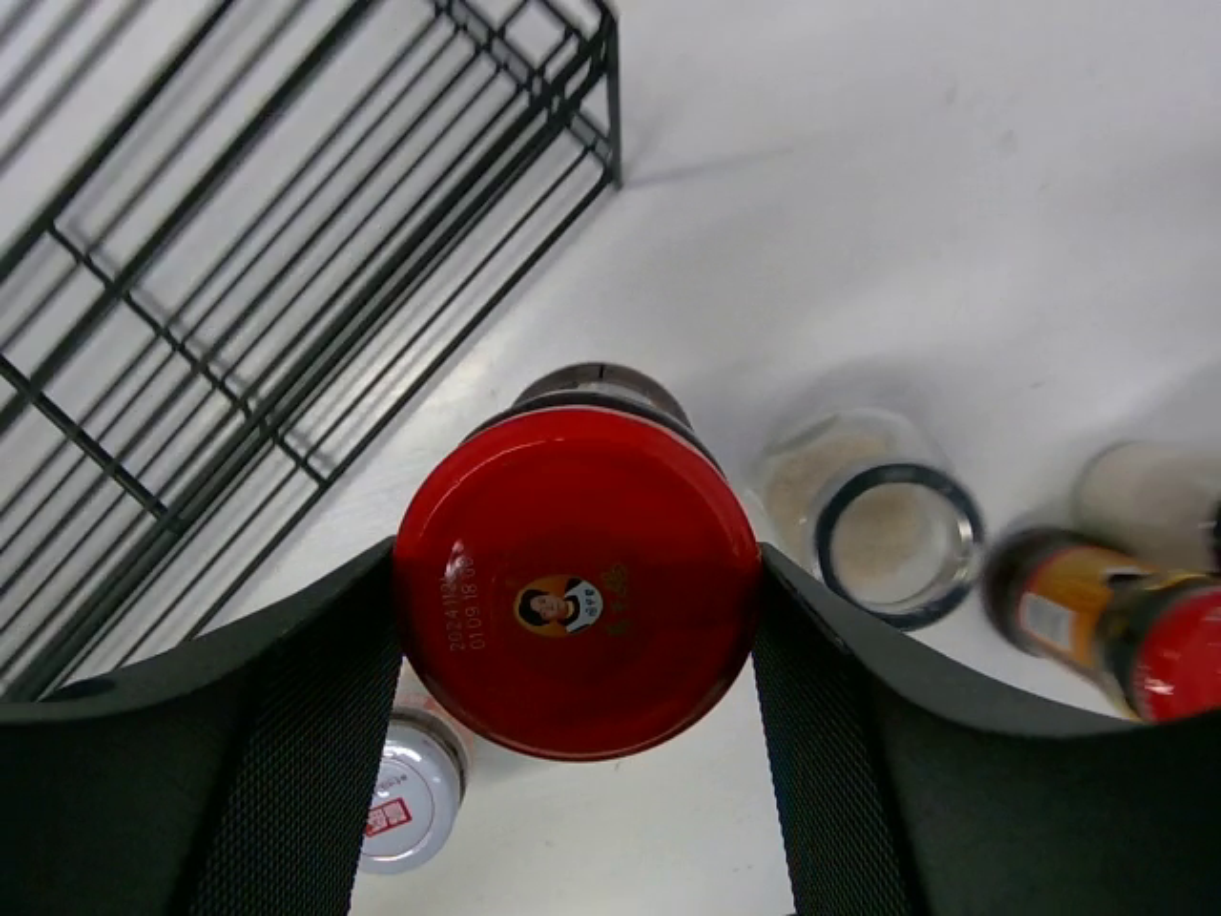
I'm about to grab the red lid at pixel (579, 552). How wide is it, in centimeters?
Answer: My estimate is 6.2 cm.
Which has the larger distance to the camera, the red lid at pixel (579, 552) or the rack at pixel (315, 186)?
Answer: Farther: the rack
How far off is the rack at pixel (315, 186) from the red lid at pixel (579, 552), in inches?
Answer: Looks like 12.6 in.
